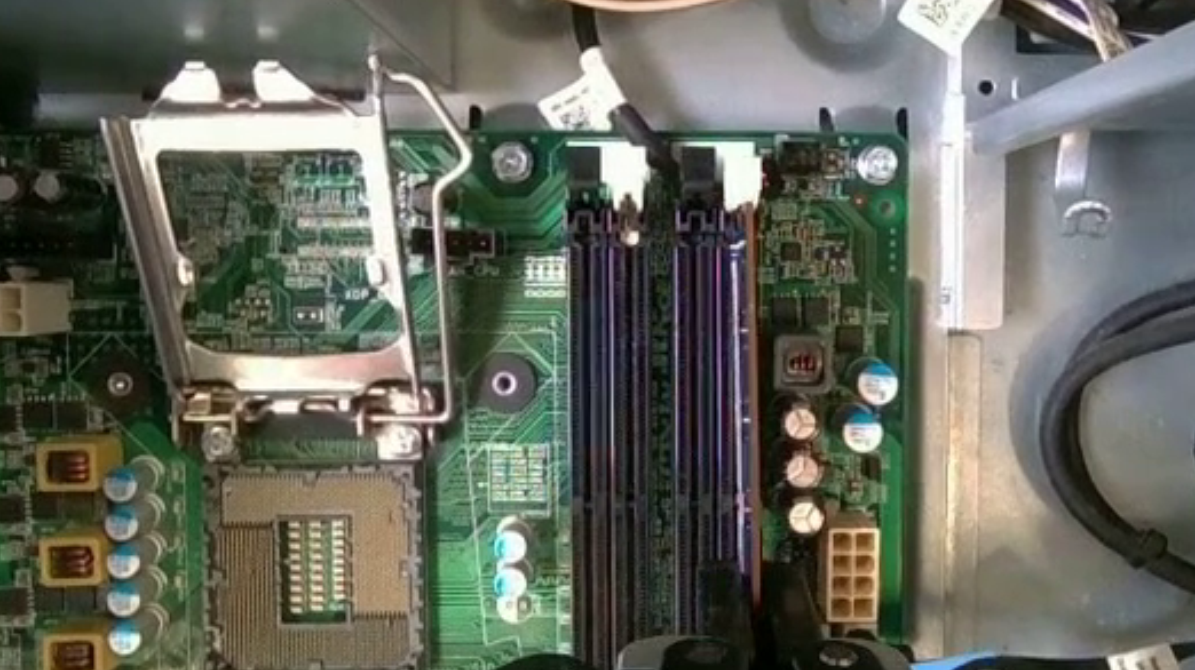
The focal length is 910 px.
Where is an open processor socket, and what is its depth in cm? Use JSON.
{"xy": [314, 575], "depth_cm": 17.7}
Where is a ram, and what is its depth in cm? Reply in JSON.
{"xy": [740, 412], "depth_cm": 17.1}
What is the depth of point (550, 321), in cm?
17.8
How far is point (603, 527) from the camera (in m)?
0.175
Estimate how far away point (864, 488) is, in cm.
18.3
